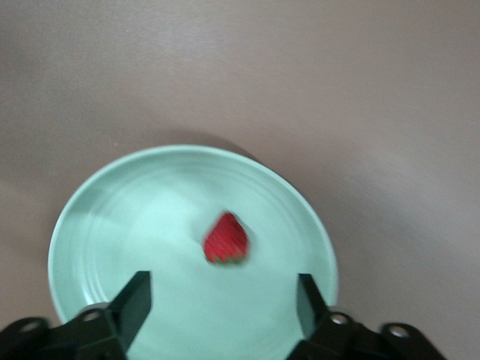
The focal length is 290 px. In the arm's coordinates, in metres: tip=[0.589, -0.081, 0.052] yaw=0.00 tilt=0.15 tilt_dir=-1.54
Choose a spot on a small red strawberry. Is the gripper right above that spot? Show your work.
Small red strawberry: pixel (226, 244)
Where the gripper would land: (226, 266)
Error right in the image ≈ 0.000 m
Error up in the image ≈ 0.016 m
Image right, in the arm's axes = (cos(yaw), sin(yaw)) = (cos(0.00), sin(0.00)) = (1.000, 0.000)
Image up, in the arm's axes = (-sin(yaw), cos(yaw)) = (0.000, 1.000)
Move = error right · image right + error up · image up = 0.000 · (1.000, 0.000) + 0.016 · (0.000, 1.000) = (0.000, 0.016) m
Goal = tip + move = (0.589, -0.081) + (0.000, 0.016) = (0.589, -0.065) m
Length of the move = √(0.000² + 0.016²) = 0.016 m
Lined up (within 0.02 m)? 0.016 < 0.02, so yes
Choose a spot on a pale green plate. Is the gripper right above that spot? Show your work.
Pale green plate: pixel (144, 213)
Where the gripper would land: (226, 266)
Error right in the image ≈ -0.059 m
Error up in the image ≈ 0.031 m
Image right, in the arm's axes = (cos(yaw), sin(yaw)) = (cos(0.00), sin(0.00)) = (1.000, 0.000)
Image up, in the arm's axes = (-sin(yaw), cos(yaw)) = (0.000, 1.000)
Move = error right · image right + error up · image up = -0.059 · (1.000, 0.000) + 0.031 · (0.000, 1.000) = (-0.059, 0.031) m
Goal = tip + move = (0.589, -0.081) + (-0.059, 0.031) = (0.530, -0.050) m
Length of the move = √((-0.059)² + 0.031²) = 0.067 m
Lined up (within 0.02 m)? 0.067 ≥ 0.02, so no
